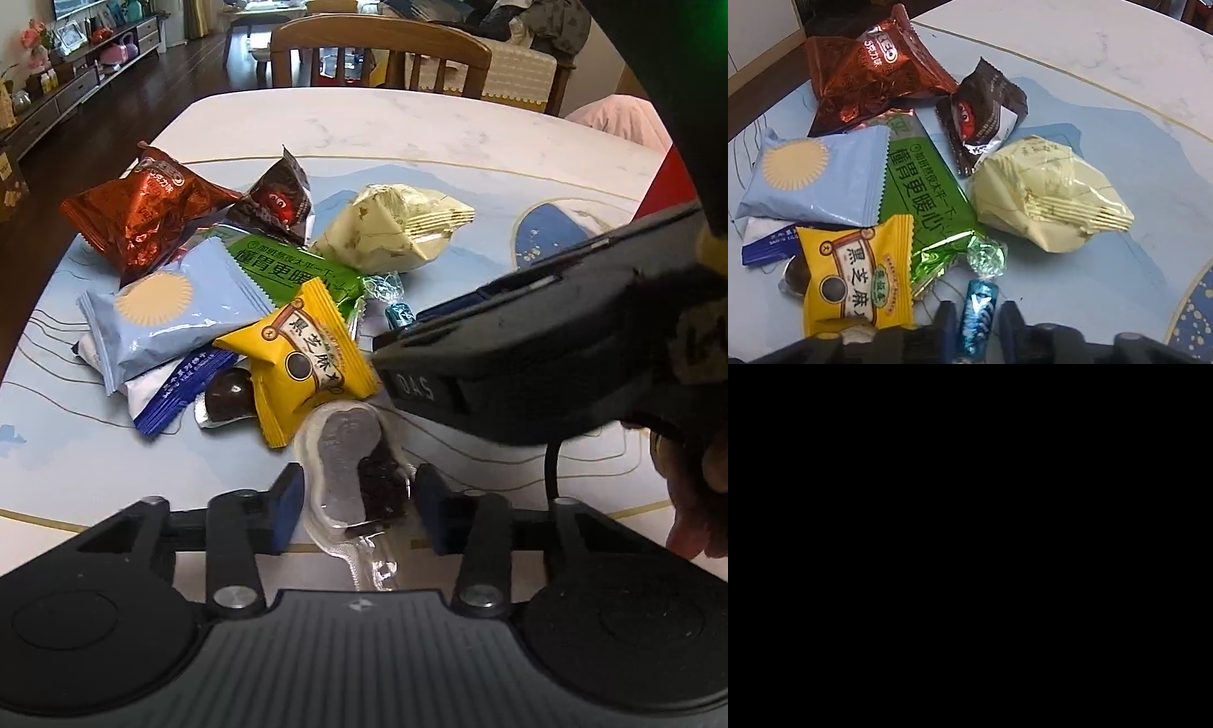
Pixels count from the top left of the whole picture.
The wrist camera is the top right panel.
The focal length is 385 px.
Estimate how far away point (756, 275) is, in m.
0.184
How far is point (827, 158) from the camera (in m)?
0.186
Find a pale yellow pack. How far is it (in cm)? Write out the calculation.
Pixel: (1048, 195)
Edges: (978, 164), (1128, 230)
Apparent size = √((1128 − 978)² + (230 − 164)²) = 164 px
True size ≈ 6.5 cm
Depth = focal length × true size / apparent size = 385 × 6.5 / 164 = 15.3 cm
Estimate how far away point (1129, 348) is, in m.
0.082
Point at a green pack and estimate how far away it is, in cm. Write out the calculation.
Pixel: (924, 184)
Edges: (877, 219), (957, 183)
Apparent size = √((957 − 877)² + (219 − 183)²) = 88 px
True size ≈ 4.3 cm
Depth = focal length × true size / apparent size = 385 × 4.3 / 88 = 18.8 cm
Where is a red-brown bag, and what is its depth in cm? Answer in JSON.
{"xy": [867, 71], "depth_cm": 21.5}
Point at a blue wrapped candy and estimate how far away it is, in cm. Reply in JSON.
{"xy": [978, 315], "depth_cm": 13.5}
